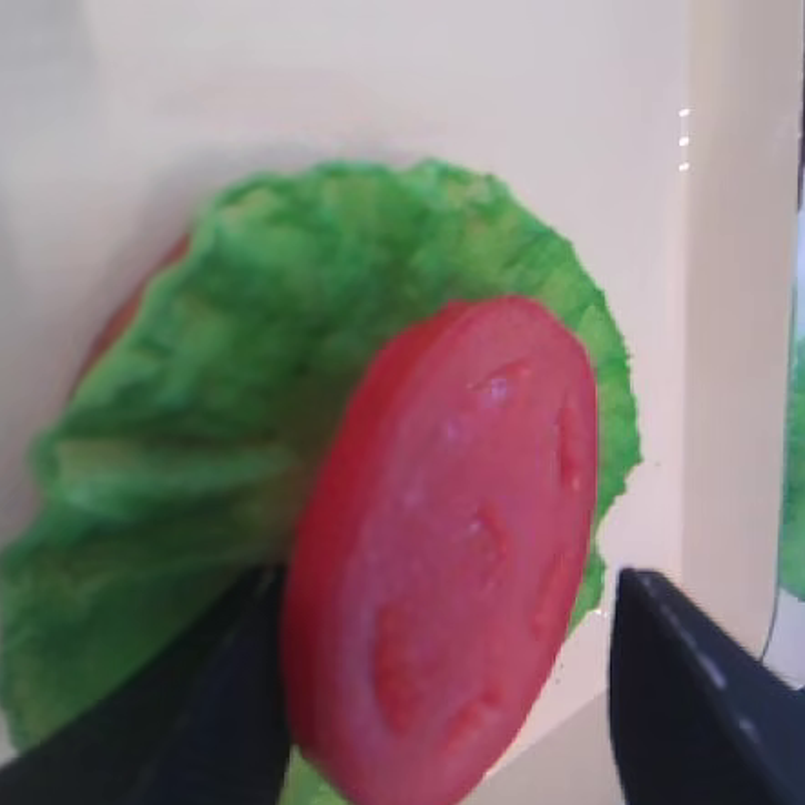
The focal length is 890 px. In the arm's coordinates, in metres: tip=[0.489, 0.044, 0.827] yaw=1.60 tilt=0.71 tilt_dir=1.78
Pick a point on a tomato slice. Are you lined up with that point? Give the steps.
Tomato slice: at (448, 567)
Spot straight below the gripper: (456, 603)
Error right in the picture ≈ -0.001 m
Error up in the picture ≈ 0.005 m
Picture right, in the arm's axes = (cos(yaw), sin(yaw)) = (cos(1.60), sin(1.60)) = (-0.029, 1.000)
Picture up, in the arm's axes = (-sin(yaw), cos(yaw)) = (-1.000, -0.029)
Move = error right × picture right + error up × picture up = -0.001 × (-0.029, 1.000) + 0.005 × (-1.000, -0.029) = (-0.005, -0.001) m
New position = tip + move = (0.489, 0.044) + (-0.005, -0.001) = (0.484, 0.043) m
Length of the move = √((-0.005)² + (-0.001)²) = 0.005 m
Lined up (within 0.02 m)? 0.005 < 0.02, so yes
